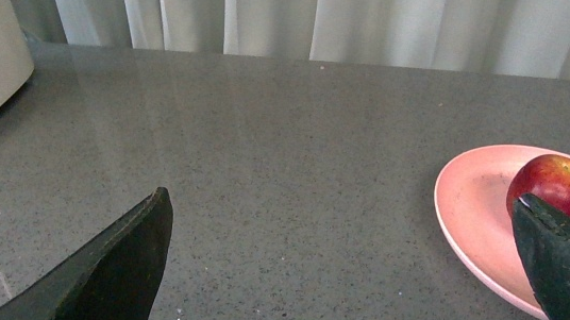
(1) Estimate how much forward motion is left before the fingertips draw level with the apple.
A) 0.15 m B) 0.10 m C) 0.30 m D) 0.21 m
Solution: D
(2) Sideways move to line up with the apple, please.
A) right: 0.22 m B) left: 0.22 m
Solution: A
